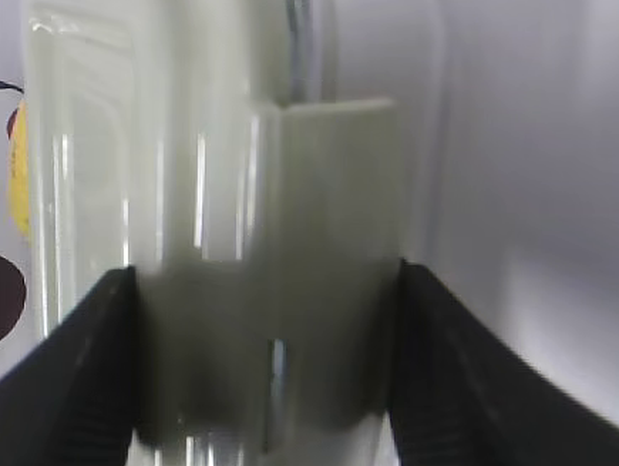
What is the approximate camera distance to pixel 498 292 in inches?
5.37

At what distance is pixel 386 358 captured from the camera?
0.11m

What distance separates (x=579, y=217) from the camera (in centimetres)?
11.8

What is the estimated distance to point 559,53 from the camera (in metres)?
0.12

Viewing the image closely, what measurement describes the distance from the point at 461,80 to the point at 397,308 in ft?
0.17

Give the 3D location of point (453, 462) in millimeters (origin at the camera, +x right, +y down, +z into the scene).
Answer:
(17, 26, 86)

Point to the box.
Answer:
[241, 220]

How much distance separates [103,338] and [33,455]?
0.03 m

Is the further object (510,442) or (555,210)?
(555,210)

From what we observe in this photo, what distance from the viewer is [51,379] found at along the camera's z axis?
8.3 cm

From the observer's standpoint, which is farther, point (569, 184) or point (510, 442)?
point (569, 184)

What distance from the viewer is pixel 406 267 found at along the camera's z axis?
0.383 feet

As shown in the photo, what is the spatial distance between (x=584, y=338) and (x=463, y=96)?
0.161ft

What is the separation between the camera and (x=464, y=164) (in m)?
0.14

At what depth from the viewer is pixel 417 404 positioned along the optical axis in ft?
0.33

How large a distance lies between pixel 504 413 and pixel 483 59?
76 mm

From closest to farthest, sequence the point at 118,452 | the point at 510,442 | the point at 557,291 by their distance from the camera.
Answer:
the point at 510,442 → the point at 118,452 → the point at 557,291

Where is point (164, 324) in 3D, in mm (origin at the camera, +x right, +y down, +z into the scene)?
(-20, 13, 98)
